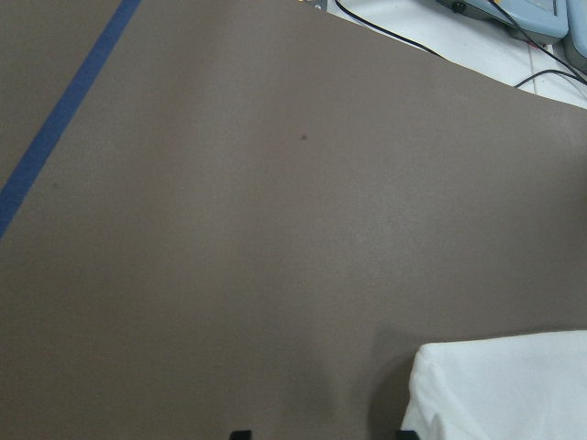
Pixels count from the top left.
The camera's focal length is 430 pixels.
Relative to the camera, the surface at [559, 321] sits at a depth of 24.1 cm.
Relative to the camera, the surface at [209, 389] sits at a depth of 17.4 cm.
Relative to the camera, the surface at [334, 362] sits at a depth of 19.4 cm.
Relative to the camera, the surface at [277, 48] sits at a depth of 27.3 cm.
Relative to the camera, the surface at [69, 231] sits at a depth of 18.5 cm.
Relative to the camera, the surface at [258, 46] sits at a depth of 26.9 cm.
